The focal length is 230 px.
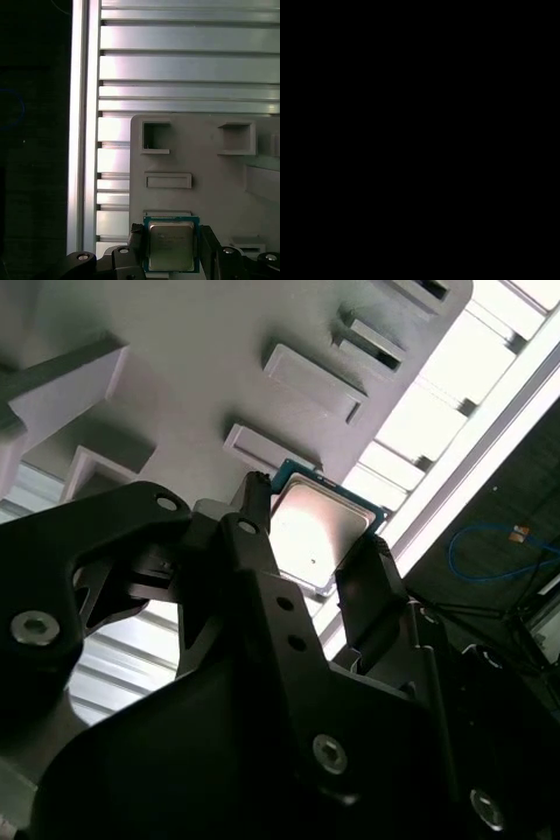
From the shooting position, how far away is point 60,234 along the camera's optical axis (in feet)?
3.83

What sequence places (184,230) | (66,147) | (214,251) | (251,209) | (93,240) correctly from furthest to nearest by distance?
(66,147) → (93,240) → (251,209) → (184,230) → (214,251)

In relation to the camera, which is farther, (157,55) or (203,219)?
(157,55)

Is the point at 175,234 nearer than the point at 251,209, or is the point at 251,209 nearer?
the point at 175,234

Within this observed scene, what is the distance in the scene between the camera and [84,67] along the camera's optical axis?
308mm

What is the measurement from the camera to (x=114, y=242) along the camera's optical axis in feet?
0.97

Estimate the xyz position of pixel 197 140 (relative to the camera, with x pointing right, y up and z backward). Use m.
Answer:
(0.072, -0.001, -0.283)

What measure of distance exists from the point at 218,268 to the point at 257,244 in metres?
0.20

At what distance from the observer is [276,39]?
0.28m

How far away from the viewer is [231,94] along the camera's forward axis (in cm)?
28.9

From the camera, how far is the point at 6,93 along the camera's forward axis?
1.23 m

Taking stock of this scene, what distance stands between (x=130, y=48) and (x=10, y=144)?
112.4 centimetres

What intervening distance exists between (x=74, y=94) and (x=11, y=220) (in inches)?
45.13

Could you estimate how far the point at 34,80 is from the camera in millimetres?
1213

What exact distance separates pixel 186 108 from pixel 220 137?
0.06 metres

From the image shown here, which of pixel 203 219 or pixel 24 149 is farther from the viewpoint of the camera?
pixel 24 149

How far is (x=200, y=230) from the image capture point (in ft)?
0.46

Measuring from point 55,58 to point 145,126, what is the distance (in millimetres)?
1115

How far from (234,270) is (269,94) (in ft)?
0.86

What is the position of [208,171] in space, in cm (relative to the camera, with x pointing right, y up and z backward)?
(8.5, -4.0, -28.0)

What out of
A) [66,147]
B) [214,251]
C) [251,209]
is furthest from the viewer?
[66,147]

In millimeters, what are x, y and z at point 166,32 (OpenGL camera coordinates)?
(35, 140, -298)

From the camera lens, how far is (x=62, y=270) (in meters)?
0.09
